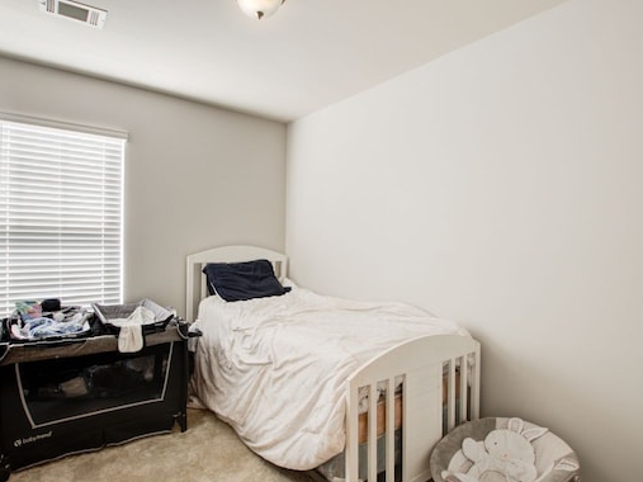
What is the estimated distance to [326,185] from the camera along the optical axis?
3.37m

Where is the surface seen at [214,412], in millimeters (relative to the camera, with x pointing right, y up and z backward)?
(-763, -1226, -2512)

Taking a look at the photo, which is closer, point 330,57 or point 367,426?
point 367,426

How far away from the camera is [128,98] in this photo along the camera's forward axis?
9.19 ft

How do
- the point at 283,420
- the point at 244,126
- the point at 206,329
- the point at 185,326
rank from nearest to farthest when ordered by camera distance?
1. the point at 283,420
2. the point at 185,326
3. the point at 206,329
4. the point at 244,126

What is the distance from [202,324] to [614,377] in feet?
8.28

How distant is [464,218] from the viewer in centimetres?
237

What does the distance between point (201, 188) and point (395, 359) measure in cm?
229

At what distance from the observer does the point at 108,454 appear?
78.0 inches

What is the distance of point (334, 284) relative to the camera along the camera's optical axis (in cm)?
326

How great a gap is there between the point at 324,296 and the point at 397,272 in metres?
0.80

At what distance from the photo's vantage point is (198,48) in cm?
227

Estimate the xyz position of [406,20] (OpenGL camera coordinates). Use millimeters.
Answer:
(451, 1193, -2078)

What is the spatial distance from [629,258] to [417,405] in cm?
116

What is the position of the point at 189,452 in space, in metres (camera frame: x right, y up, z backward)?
(-0.78, -1.25, -2.06)

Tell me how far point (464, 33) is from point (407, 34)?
32 cm

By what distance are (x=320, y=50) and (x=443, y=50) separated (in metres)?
0.77

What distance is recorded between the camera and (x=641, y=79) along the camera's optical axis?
69.8 inches

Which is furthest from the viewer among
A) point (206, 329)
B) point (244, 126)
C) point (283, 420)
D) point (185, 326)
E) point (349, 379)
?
point (244, 126)

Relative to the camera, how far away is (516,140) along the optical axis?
215cm

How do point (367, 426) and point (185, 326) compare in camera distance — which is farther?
point (185, 326)

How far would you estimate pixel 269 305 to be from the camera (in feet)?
9.46

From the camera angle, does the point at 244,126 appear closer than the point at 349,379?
No
